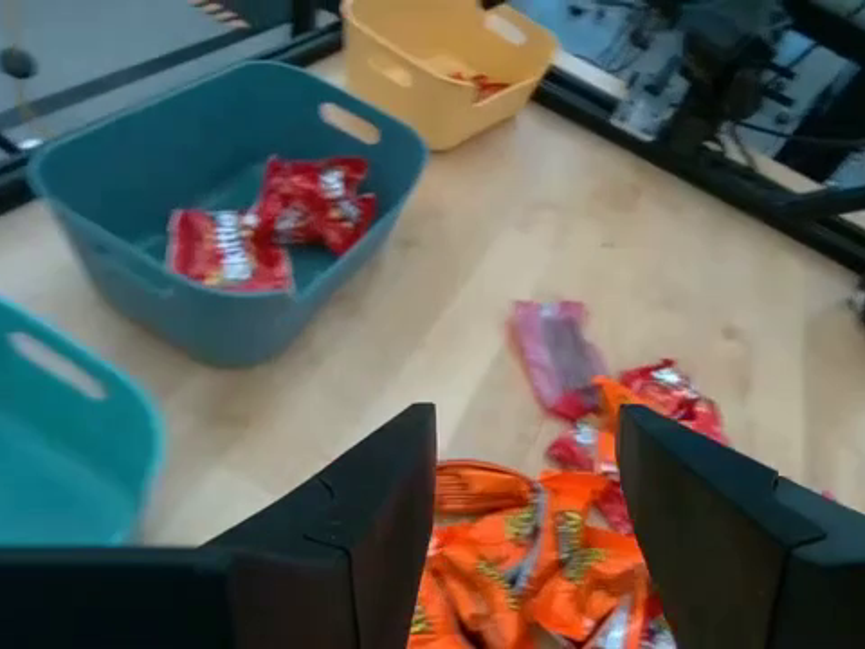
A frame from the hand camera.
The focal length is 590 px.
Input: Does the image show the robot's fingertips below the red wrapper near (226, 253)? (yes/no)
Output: Yes.
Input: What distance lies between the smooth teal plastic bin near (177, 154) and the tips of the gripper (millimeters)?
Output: 351 millimetres.
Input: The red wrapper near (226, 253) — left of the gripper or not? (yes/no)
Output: Yes.
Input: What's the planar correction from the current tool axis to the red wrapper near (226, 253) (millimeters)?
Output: Left by 171 millimetres, down by 23 millimetres.
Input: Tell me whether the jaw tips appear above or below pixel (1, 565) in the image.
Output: Above.
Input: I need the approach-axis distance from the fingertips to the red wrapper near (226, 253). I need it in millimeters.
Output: 263 millimetres.
